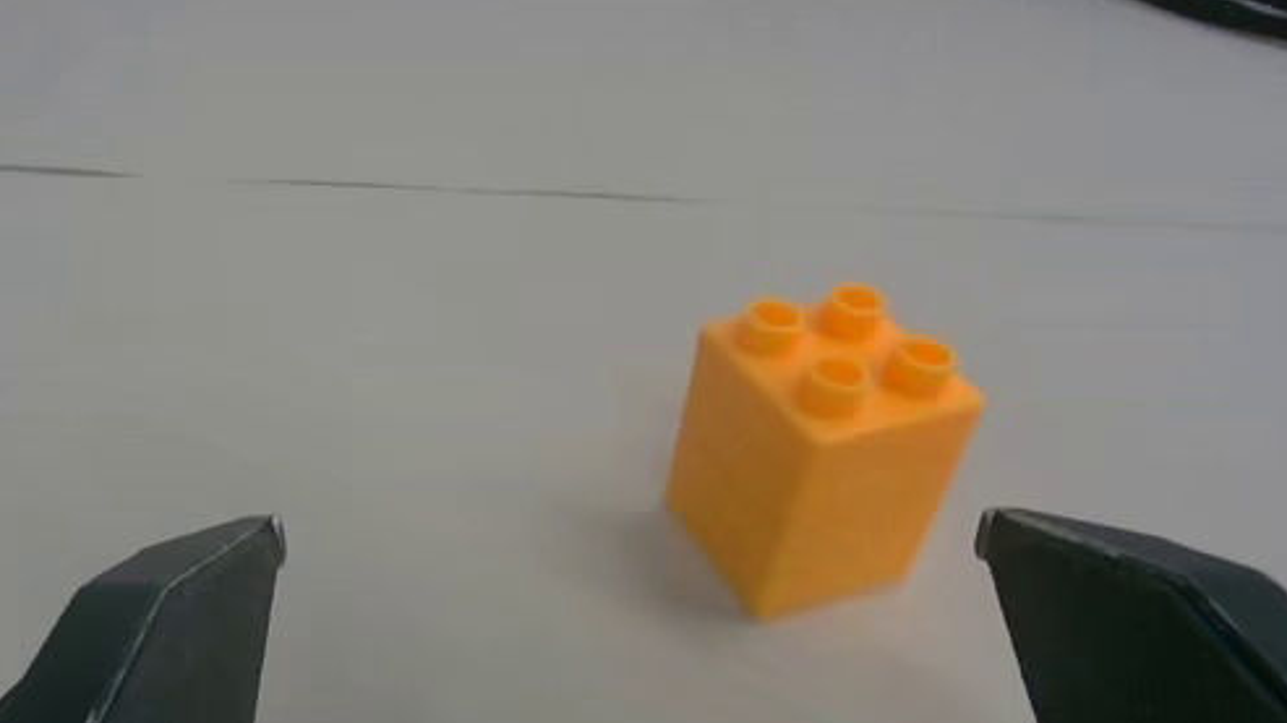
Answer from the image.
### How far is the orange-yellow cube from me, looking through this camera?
The depth is 136mm.

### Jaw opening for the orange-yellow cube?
About 40mm.

